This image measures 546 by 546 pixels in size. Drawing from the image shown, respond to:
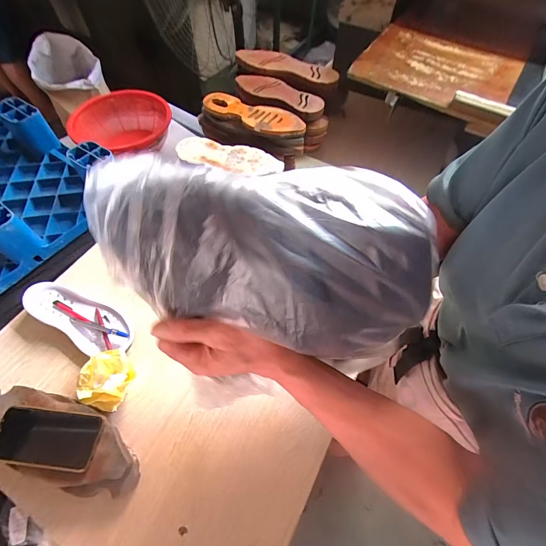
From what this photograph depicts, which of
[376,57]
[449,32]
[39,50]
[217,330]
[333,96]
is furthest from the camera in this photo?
[39,50]

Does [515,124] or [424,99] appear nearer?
[515,124]

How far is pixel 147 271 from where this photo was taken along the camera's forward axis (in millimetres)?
258

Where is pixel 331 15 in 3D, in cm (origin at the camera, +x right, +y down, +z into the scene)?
(40.3, -178.7, 199.7)

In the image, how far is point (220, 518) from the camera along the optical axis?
1.513ft

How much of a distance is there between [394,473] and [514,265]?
211 mm

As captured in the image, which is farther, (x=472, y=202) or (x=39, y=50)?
(x=39, y=50)

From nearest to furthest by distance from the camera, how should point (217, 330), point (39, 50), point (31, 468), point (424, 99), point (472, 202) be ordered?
point (217, 330), point (472, 202), point (31, 468), point (424, 99), point (39, 50)

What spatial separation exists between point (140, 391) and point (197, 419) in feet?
0.41

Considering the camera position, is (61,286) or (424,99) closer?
(61,286)

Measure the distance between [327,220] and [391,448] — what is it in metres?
0.22

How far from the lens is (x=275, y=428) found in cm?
52.3

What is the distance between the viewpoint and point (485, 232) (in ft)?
0.94

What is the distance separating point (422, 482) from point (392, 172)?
953mm

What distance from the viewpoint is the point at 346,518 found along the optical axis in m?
1.12

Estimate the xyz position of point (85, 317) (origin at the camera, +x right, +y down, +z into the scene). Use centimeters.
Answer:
(-38.6, 9.1, 60.1)

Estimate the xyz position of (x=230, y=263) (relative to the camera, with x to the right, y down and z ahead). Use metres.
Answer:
(-0.033, -0.008, 0.225)

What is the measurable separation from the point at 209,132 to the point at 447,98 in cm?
62.2

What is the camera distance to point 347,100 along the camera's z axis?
946 mm

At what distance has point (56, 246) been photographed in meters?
0.75

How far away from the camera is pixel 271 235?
0.716 feet

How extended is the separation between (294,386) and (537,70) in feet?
3.49

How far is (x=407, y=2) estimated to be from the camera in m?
0.90
